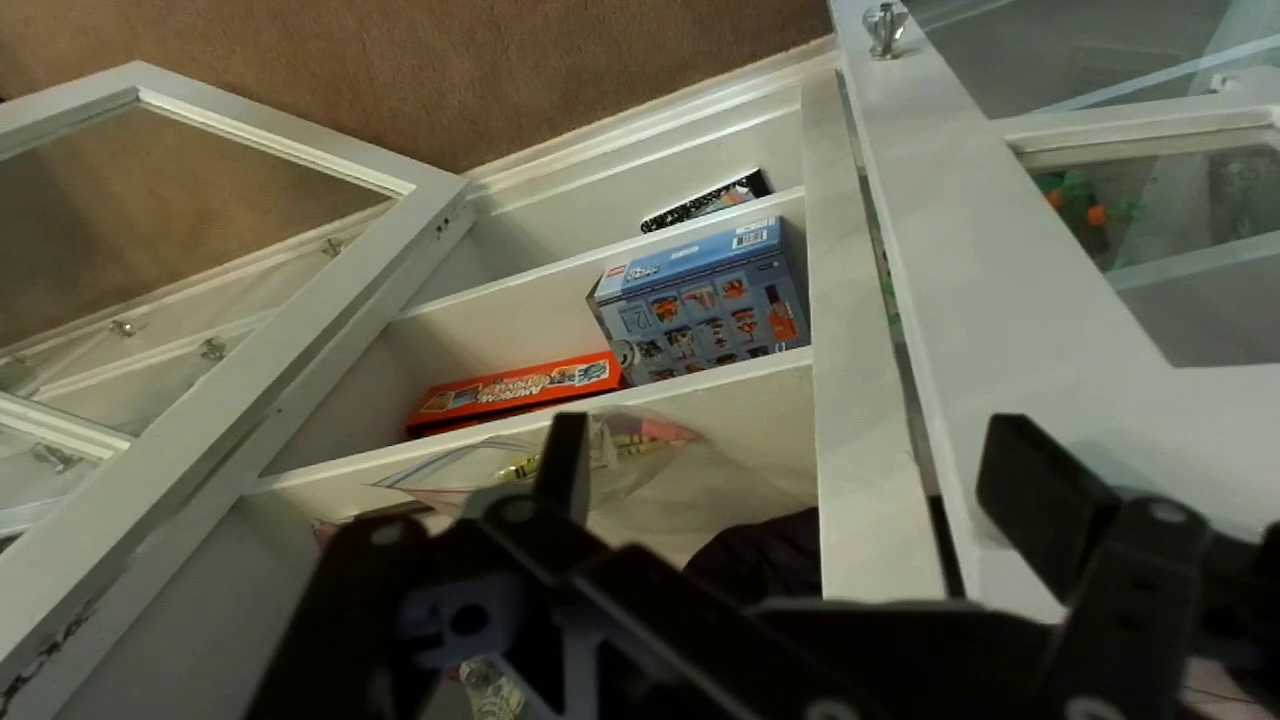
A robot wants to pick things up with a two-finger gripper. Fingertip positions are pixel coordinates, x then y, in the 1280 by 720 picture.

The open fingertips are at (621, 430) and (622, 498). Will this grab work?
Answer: No

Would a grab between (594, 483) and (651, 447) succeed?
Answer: Yes

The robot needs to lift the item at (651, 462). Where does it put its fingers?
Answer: [[583, 456], [674, 472]]

